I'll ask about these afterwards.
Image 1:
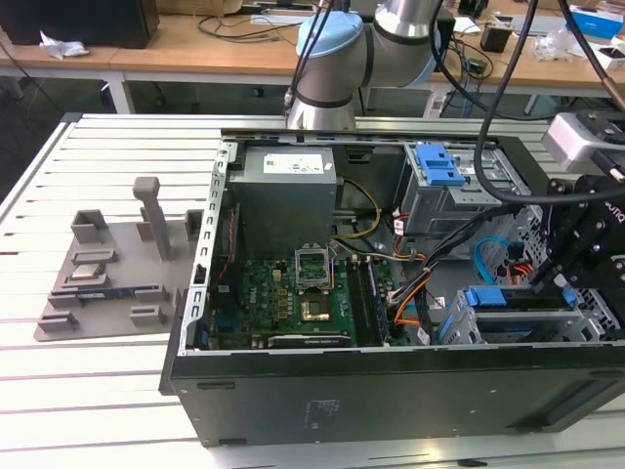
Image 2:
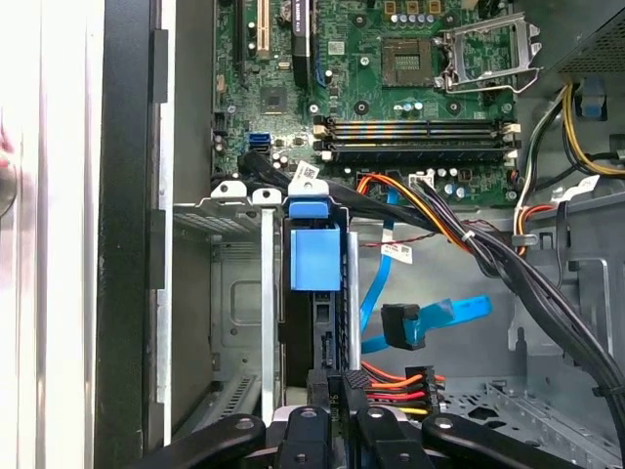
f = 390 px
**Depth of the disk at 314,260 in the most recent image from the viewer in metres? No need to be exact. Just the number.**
0.16

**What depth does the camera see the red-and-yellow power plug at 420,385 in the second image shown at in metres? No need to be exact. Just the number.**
0.17

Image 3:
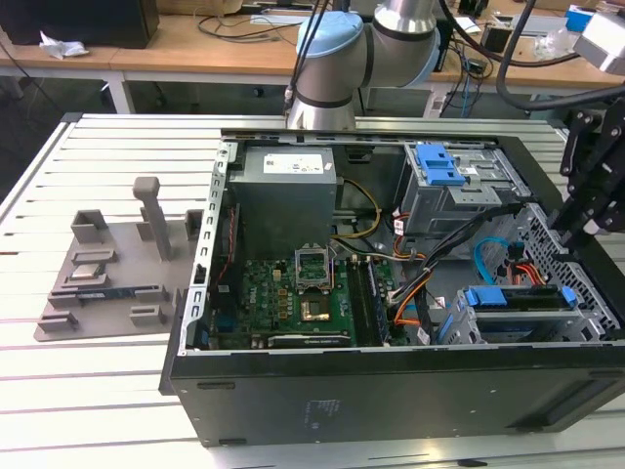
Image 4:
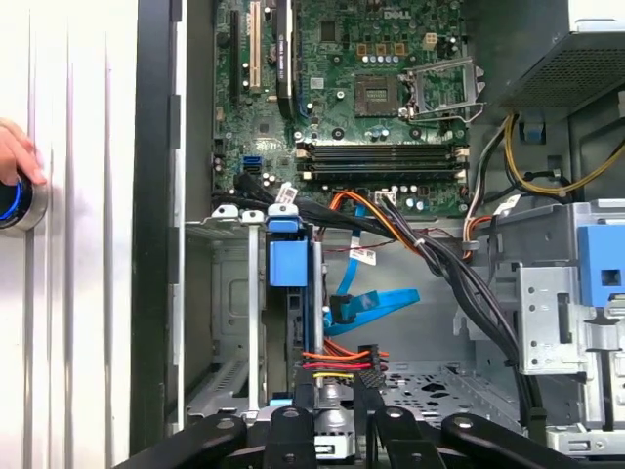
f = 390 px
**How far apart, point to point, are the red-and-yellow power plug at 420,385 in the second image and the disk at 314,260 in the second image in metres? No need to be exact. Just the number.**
0.07

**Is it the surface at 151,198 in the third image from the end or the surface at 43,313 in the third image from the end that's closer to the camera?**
surface at 151,198 in the third image from the end

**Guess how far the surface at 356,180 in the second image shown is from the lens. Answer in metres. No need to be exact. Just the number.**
0.30

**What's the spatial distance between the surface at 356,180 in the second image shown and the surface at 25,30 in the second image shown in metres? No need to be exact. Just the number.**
0.32

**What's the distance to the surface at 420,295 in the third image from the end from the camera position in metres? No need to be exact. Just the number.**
0.32

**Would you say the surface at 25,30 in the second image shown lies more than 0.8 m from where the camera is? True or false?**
false

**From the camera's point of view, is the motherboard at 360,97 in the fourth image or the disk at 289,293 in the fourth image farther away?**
motherboard

